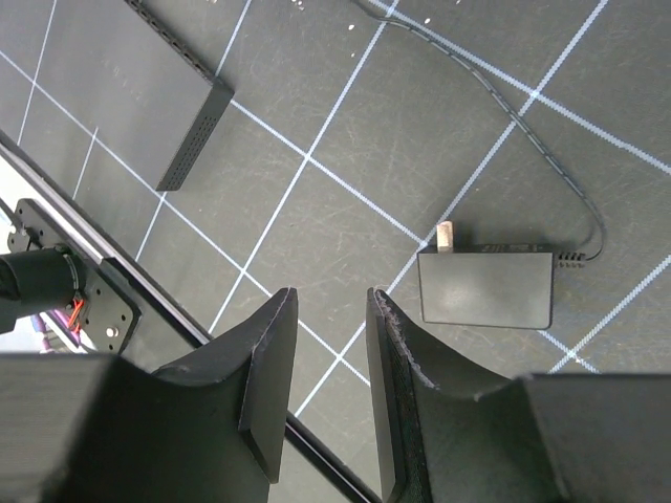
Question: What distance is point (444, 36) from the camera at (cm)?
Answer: 25 cm

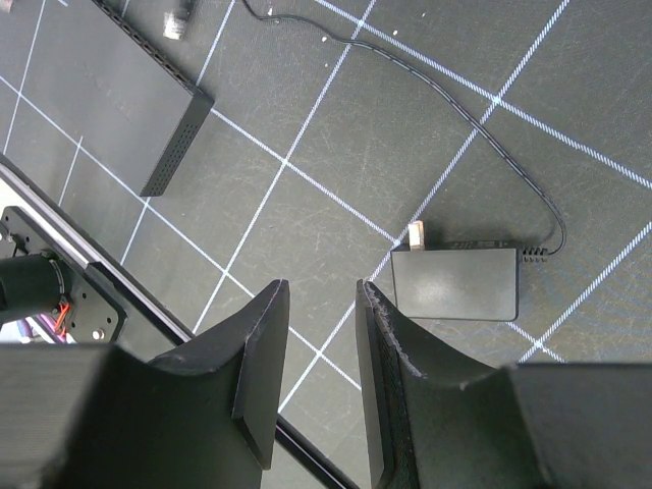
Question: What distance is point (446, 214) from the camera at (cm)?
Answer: 26 cm

